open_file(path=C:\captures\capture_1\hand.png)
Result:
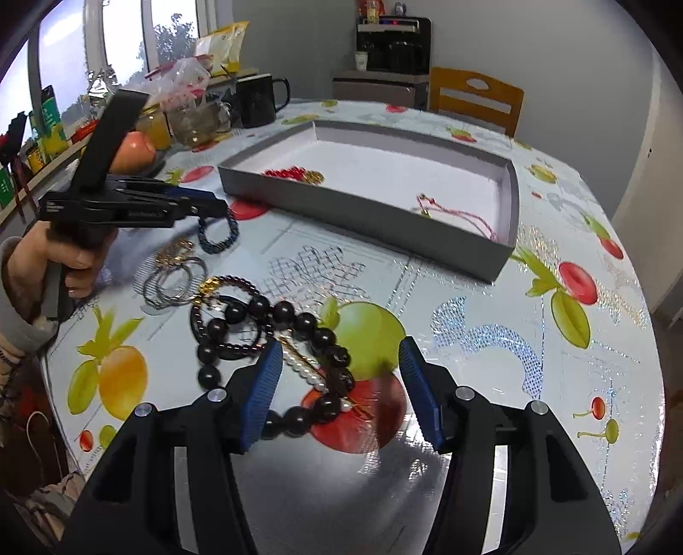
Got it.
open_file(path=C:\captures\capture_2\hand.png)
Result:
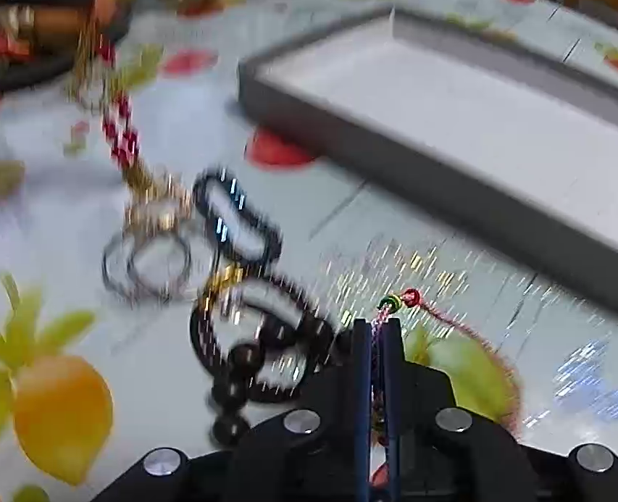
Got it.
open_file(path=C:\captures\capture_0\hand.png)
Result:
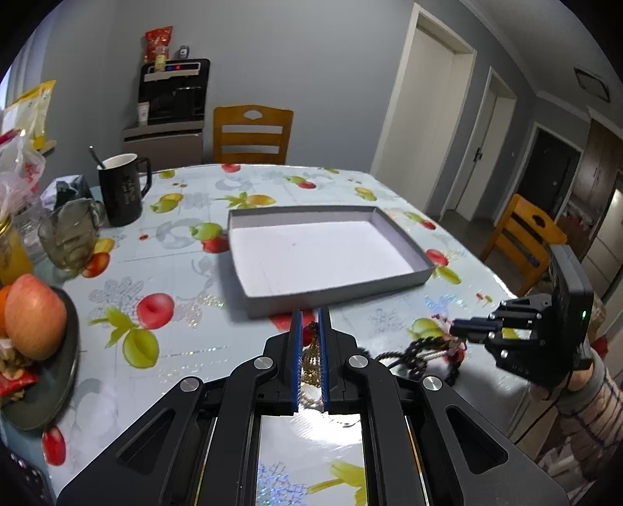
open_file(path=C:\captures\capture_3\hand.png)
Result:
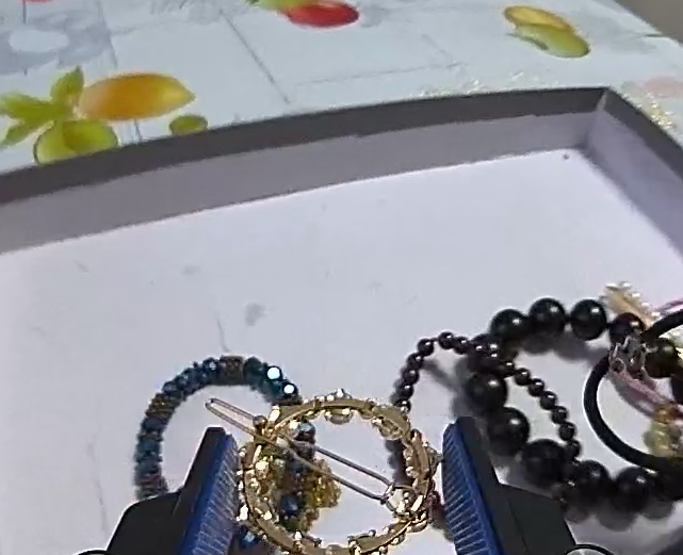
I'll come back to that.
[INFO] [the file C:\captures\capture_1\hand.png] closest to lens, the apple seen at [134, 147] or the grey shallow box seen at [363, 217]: the grey shallow box
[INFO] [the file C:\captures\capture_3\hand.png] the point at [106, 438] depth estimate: 0.183 m
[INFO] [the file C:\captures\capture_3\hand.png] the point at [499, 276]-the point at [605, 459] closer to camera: the point at [605, 459]
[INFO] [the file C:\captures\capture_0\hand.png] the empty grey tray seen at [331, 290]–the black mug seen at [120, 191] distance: 0.377 m
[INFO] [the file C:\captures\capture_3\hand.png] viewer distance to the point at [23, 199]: 0.220 m
